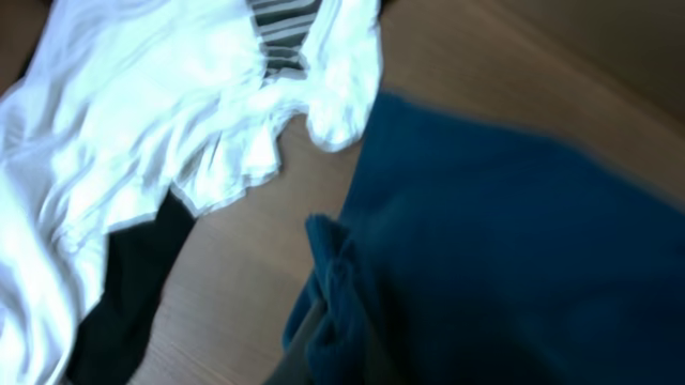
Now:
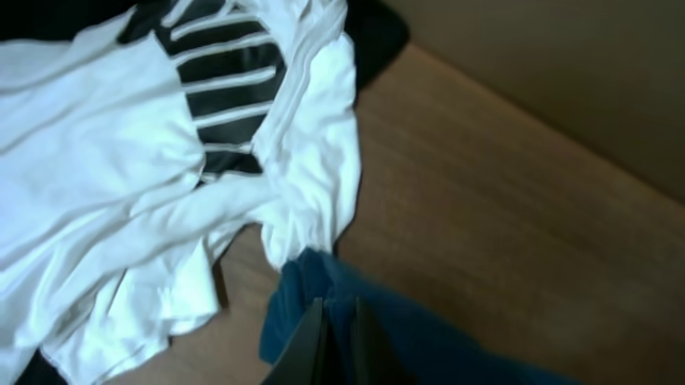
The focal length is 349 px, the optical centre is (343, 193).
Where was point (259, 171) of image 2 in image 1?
[304, 77]
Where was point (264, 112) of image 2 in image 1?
[307, 32]
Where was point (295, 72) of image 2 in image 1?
[330, 1]
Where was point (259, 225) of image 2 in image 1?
[304, 115]
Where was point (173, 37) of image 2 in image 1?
out of view
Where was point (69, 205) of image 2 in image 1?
[179, 96]
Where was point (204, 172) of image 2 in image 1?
[266, 76]
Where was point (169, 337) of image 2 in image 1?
[246, 188]
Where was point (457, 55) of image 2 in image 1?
out of view
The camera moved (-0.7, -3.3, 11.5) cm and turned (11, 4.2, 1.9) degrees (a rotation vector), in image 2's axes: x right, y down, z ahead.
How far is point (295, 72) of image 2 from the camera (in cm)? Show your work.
Match in image 1: (330, 1)
Lens distortion: small
Without the rotation = (330, 1) rotated by (-11, -4.2, -1.9) degrees = (301, 81)
Disparity in y = 81 - 72 = 9 px, too small to triangulate
Depth by eye ~ 28.5 cm
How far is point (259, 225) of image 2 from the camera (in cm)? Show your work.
Match in image 1: (304, 115)
Lens distortion: small
Without the rotation = (304, 115) rotated by (-11, -4.2, -1.9) degrees = (278, 185)
Disparity in y = 185 - 225 = -40 px
Pixels from centre = 185 - 193 = -8 px
Depth = (focal length * move down - pixels from centre * move ahead) / disparity = (349 * (-3.3) - (-8) * 11.5) / (-40) = (-1151.7 - (-92)) / (-40) = -1059.7 / (-40) = 26.5 cm
